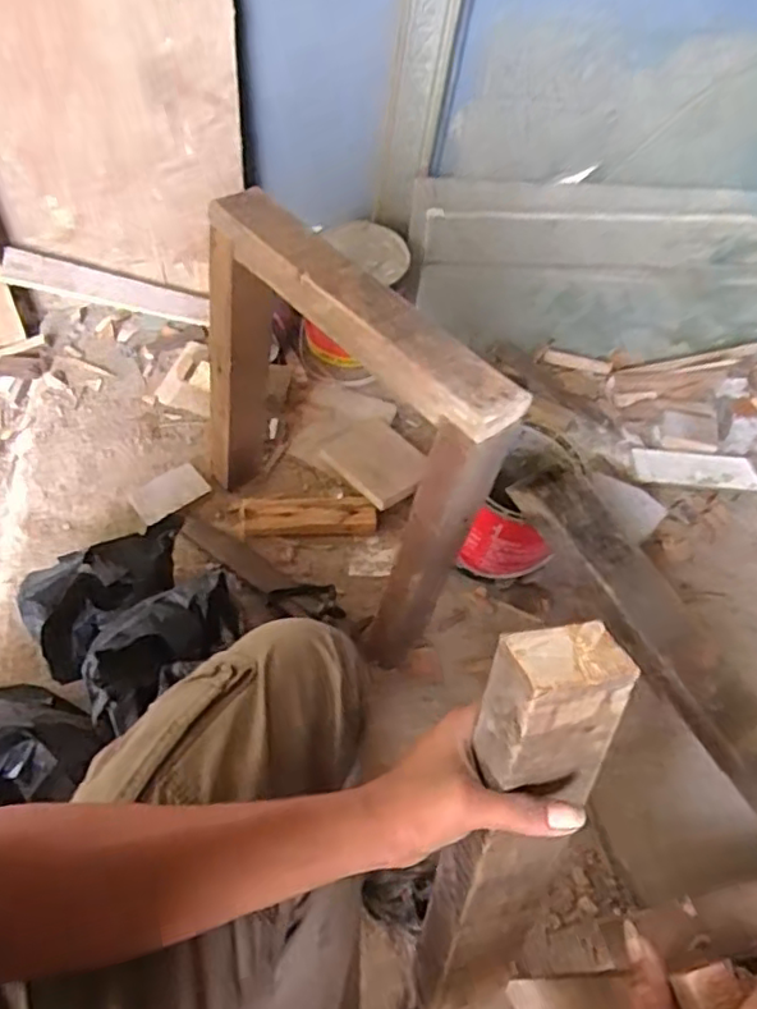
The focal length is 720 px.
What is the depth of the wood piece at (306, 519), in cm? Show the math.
Opposite edges: (235, 517), (377, 516)
Real size ≈ 18.9 cm
Size in the image = √((377 - 235)² + (517 - 516)²) = 142 px
Distance from the camera = focal length · real size / size in the image = 720 · 18.9 / 142 = 95.8 cm
